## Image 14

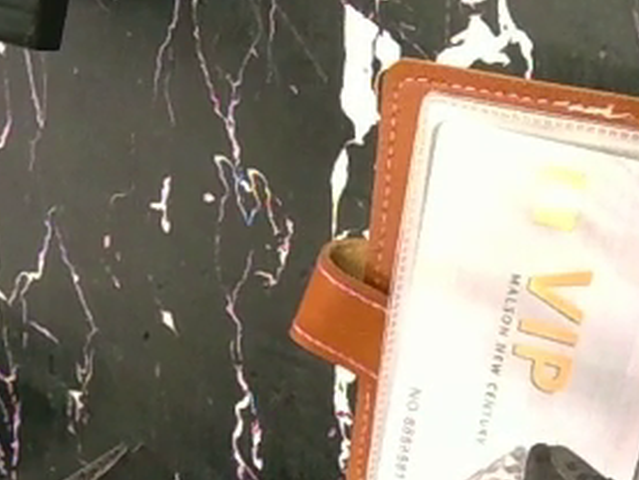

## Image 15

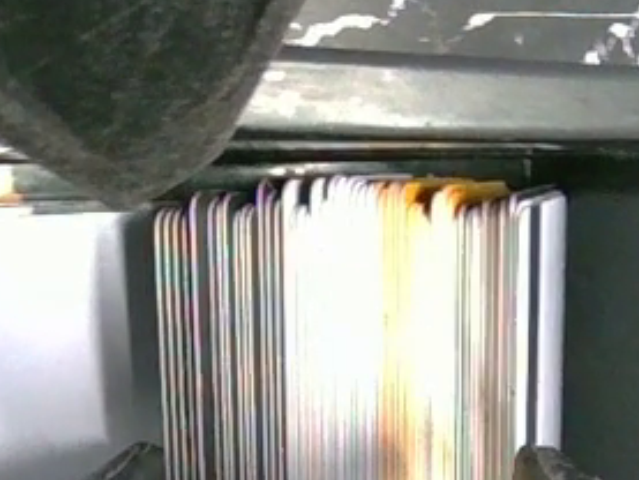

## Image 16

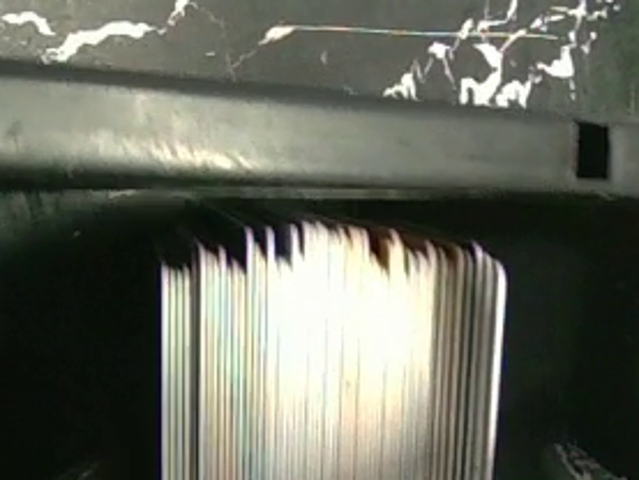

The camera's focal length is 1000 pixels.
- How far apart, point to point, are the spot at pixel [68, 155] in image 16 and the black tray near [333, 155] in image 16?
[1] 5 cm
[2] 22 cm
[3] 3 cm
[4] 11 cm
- 3
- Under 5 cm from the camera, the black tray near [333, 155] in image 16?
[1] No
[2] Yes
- 1
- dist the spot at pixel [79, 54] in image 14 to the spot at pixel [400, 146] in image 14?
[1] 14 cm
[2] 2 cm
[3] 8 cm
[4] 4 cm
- 1
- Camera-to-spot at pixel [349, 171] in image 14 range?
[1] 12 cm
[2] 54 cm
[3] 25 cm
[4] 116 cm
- 3
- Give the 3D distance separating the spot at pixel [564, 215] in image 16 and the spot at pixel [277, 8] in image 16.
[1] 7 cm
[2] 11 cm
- 1
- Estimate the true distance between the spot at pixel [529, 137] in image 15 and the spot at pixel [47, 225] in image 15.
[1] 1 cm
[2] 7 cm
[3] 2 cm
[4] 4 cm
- 2
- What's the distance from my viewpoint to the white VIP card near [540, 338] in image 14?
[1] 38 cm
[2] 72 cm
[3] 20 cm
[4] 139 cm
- 3
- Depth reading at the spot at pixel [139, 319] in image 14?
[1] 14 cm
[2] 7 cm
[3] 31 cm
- 3
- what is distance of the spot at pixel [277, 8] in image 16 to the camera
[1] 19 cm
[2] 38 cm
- 1
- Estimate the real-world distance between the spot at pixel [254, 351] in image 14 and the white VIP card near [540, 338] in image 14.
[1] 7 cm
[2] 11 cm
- 2
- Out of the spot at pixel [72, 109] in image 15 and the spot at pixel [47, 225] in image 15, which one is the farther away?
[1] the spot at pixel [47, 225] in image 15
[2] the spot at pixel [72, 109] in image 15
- 1
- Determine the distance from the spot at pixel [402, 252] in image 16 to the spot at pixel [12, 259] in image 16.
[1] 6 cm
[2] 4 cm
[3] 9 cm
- 1
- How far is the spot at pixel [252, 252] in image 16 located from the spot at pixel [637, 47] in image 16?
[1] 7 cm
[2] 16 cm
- 2
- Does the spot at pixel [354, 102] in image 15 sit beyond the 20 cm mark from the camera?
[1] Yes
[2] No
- 2
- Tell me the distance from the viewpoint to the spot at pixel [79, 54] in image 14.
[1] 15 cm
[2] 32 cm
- 2
